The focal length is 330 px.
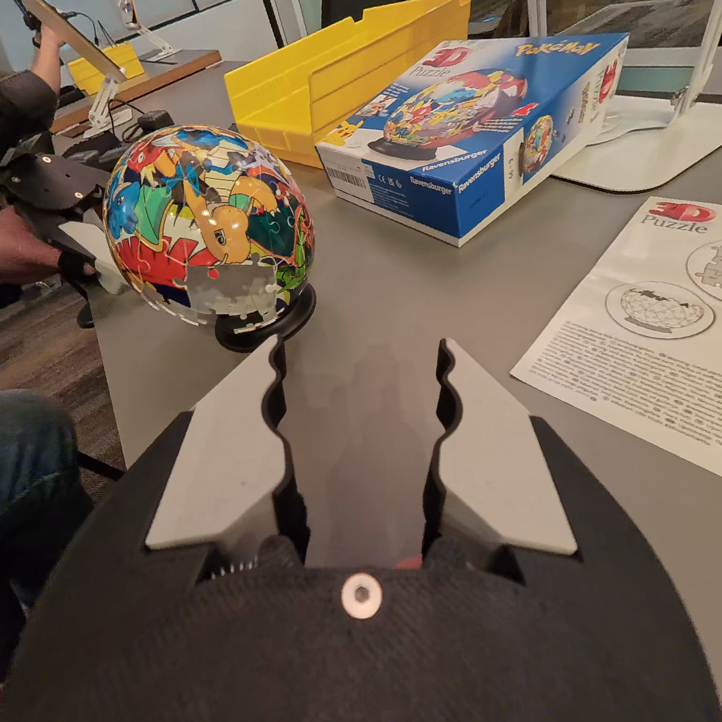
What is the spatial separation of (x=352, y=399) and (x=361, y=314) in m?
0.078

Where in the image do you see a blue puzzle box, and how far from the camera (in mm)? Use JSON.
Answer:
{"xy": [473, 135], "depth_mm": 257}

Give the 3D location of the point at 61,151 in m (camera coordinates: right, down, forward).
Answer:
(-0.967, -0.675, 1.082)

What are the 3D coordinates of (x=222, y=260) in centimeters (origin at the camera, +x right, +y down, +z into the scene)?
(-7.6, -5.4, 18.1)

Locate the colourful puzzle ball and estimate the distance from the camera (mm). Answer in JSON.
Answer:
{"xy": [206, 228], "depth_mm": 173}

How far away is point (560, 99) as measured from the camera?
25.2 cm

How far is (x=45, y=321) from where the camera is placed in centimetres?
182.7

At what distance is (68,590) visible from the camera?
5.2 cm

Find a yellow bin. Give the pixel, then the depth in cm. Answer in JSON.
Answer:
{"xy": [341, 75], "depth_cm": 37.0}

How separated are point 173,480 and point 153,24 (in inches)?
212.02

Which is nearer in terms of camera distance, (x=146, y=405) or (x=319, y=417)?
(x=319, y=417)

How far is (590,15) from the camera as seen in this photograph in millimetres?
2933

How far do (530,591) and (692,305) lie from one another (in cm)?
23.0

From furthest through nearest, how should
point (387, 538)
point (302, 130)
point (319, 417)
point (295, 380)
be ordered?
1. point (302, 130)
2. point (295, 380)
3. point (319, 417)
4. point (387, 538)

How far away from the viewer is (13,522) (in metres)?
0.306

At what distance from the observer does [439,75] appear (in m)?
0.331

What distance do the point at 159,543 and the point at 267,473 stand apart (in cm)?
2.3

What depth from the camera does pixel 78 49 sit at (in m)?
1.053

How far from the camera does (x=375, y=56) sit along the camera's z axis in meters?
0.385

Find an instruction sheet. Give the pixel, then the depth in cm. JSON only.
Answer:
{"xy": [664, 330], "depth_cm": 18.7}

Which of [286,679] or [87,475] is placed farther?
[87,475]
